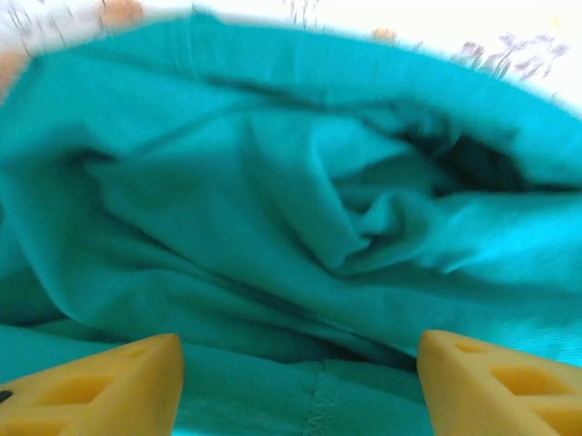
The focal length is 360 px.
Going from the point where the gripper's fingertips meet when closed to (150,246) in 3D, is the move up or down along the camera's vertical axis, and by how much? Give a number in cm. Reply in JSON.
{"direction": "up", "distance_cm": 2.4}

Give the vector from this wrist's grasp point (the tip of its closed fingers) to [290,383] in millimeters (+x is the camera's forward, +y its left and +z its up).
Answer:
(12, 3, -15)

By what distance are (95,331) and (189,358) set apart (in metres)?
0.041

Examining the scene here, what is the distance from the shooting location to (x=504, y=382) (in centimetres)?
7.2

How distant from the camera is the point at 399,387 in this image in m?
0.111

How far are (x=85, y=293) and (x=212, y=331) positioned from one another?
4.5 centimetres

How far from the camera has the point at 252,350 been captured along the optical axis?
122 millimetres

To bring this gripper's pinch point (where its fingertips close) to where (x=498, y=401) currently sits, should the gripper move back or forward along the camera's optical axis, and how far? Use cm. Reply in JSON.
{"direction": "back", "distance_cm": 3.4}

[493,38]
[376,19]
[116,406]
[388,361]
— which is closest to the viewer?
[116,406]

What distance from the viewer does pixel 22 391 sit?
6.5cm

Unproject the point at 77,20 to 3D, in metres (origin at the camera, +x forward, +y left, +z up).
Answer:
(0.161, 0.099, 0.091)

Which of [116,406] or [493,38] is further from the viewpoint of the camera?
[493,38]

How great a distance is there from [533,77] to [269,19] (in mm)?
181

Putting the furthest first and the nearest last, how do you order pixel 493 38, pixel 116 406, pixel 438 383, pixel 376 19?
pixel 493 38, pixel 376 19, pixel 438 383, pixel 116 406

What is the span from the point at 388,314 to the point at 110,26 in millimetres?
175

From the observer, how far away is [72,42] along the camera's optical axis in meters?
0.159

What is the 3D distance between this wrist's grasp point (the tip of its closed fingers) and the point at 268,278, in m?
0.031

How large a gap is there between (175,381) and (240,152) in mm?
78

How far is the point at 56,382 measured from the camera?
6.9 centimetres

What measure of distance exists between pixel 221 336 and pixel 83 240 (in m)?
0.061

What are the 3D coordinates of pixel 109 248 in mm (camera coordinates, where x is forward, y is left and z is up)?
(128, 67, -11)

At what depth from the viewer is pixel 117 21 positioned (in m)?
0.166

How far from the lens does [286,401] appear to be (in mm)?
102

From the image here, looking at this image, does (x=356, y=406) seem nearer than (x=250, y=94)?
Yes

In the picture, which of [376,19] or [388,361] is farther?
[376,19]

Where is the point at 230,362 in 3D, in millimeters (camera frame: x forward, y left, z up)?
(108, 19, -44)

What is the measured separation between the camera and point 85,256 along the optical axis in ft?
0.411
